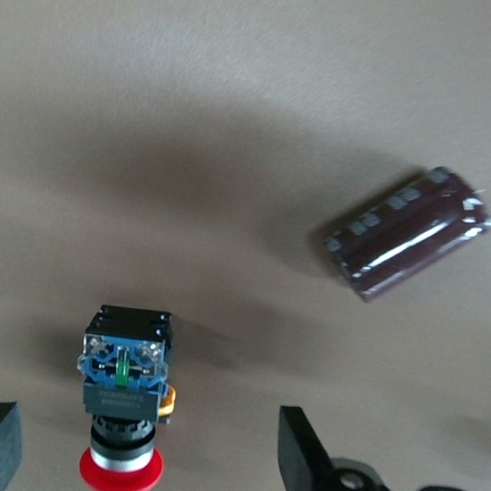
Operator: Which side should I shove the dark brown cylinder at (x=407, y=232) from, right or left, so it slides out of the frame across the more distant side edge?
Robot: Right
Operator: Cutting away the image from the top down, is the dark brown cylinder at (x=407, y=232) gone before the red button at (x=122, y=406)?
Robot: Yes
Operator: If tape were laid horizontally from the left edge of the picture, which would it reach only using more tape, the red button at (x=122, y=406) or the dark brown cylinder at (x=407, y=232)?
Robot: The dark brown cylinder
